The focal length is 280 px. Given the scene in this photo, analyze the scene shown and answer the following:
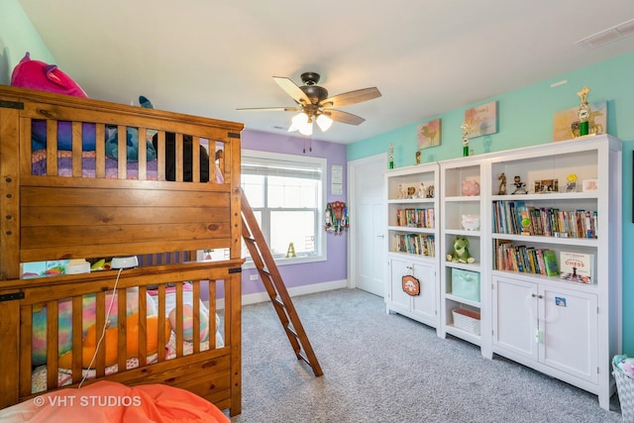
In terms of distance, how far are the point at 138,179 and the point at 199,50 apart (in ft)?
3.78

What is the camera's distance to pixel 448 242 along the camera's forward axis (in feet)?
9.87

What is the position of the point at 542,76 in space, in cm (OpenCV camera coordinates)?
(193, -116, 238)

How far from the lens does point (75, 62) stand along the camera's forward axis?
212 cm

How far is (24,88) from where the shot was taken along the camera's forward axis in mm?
1201

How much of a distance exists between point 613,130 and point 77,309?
3665mm

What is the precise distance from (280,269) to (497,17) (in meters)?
3.65

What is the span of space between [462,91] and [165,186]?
2.72m

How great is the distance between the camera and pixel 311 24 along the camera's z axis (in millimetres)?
1709

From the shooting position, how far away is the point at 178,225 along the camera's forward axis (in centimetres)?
152

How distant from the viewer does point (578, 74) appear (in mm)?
2260

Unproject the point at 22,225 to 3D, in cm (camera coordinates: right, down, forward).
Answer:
(-130, 6, 122)

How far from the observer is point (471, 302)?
2705 millimetres

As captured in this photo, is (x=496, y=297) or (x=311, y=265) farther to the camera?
(x=311, y=265)

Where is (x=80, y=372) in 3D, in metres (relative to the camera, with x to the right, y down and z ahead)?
(-1.13, 0.77, 1.32)

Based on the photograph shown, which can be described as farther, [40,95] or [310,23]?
[310,23]

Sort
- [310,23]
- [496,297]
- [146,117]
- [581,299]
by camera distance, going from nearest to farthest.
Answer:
[146,117], [310,23], [581,299], [496,297]

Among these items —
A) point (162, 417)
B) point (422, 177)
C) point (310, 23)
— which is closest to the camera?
point (162, 417)

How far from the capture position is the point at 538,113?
8.18 feet

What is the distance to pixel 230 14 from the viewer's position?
1.63m

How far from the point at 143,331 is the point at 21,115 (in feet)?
3.75

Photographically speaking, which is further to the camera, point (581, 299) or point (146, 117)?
point (581, 299)

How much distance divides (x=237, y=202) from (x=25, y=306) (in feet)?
3.42
